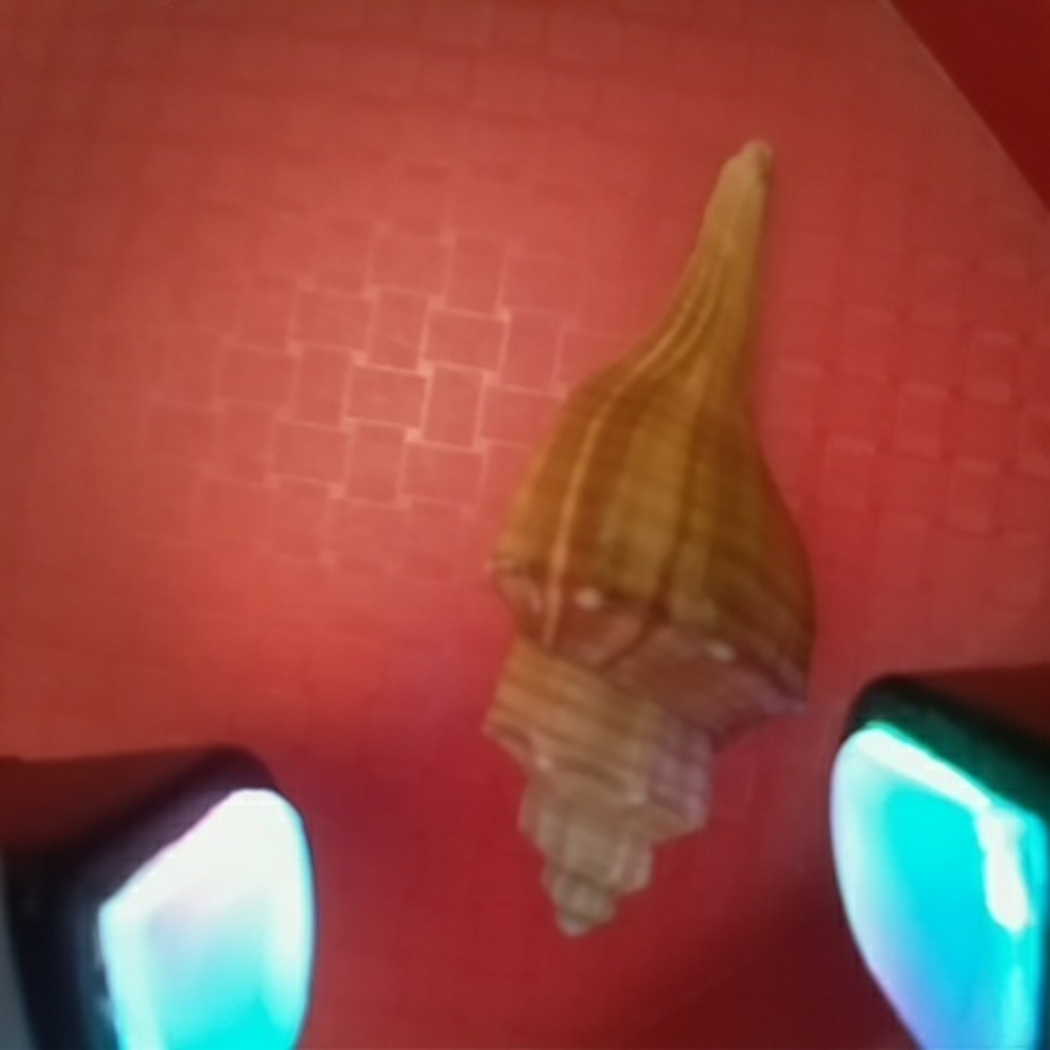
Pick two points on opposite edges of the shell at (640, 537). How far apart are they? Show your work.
Physical span ~ 2.8 cm
Opposite edges: (503, 532), (802, 545)
Span in the image = sqrt((802 - 503)**2 + (545 - 532)**2) = 299 px
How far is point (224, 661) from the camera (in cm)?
8.7
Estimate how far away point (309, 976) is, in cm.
8.8
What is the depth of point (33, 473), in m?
0.086
